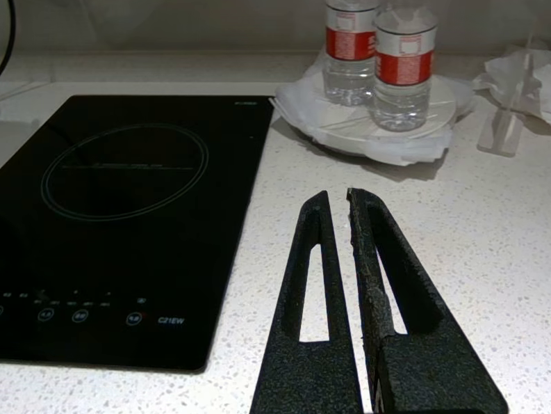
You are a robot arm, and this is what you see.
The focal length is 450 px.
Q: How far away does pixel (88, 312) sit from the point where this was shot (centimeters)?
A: 37.8 centimeters
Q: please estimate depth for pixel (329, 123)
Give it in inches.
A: 20.5 inches
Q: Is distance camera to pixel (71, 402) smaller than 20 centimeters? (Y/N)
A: N
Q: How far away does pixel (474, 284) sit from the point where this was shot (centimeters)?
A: 37.2 centimeters
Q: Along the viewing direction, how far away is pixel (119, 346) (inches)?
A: 13.8 inches
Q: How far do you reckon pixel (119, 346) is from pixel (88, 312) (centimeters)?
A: 4.7 centimeters
